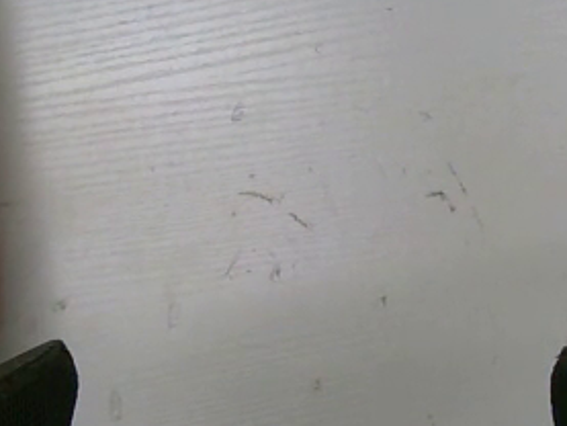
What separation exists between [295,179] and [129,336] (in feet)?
0.34

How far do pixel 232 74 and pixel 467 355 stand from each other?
6.72 inches

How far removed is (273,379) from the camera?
0.37 metres

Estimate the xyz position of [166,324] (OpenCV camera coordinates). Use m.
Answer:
(-0.053, 0.051, 0.369)

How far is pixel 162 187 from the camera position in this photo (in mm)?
374

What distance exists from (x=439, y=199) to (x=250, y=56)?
0.11 meters

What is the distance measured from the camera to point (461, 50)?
382 mm

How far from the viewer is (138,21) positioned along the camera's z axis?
381 millimetres

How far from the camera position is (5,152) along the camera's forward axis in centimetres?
37.4

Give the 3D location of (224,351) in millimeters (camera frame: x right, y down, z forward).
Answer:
(-27, 64, 368)

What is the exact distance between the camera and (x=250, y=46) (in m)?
0.38

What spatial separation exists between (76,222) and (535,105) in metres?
0.22

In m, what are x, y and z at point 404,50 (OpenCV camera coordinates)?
(0.058, -0.076, 0.381)

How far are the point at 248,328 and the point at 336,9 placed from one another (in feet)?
0.51

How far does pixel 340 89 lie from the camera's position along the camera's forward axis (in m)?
0.38

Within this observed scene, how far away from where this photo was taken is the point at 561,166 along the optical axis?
377 millimetres

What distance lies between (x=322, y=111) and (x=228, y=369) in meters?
0.13

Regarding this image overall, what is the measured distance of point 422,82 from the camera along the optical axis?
380mm
